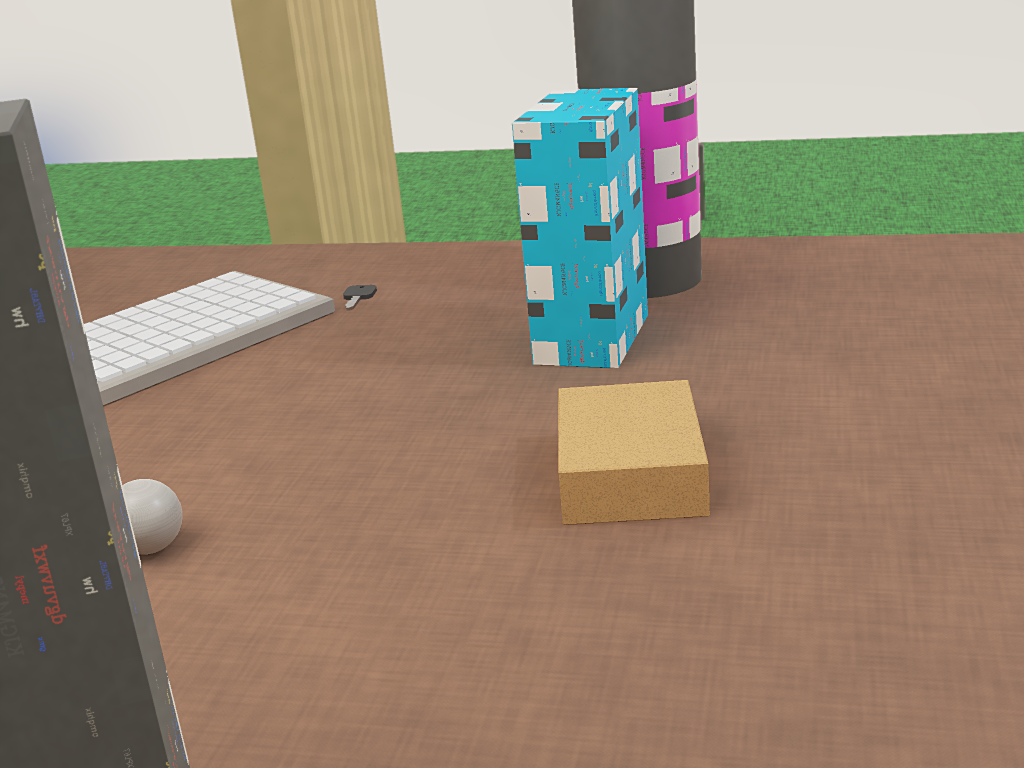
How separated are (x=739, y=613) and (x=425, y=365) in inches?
14.25

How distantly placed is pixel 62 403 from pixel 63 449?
0.01m

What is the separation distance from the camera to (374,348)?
91.6 centimetres

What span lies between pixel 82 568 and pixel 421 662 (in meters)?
0.21

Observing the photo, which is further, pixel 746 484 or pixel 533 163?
pixel 533 163

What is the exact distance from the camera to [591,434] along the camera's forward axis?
686 mm

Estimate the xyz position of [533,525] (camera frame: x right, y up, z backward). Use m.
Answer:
(0.011, -0.075, -0.666)

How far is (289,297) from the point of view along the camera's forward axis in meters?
0.98

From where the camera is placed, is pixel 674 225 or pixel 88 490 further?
pixel 674 225

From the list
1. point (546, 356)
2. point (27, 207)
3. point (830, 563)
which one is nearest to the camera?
point (27, 207)

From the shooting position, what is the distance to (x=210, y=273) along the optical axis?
43.80 inches

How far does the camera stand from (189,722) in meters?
0.54

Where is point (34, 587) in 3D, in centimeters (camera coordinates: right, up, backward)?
(-14.3, -6.1, -38.0)

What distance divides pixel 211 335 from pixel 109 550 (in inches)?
21.87

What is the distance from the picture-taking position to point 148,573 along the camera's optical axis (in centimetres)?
65.6

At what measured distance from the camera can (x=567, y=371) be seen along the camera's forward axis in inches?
33.37

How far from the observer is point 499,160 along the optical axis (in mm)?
5104

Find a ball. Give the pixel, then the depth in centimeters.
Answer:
(152, 514), 65.3 centimeters
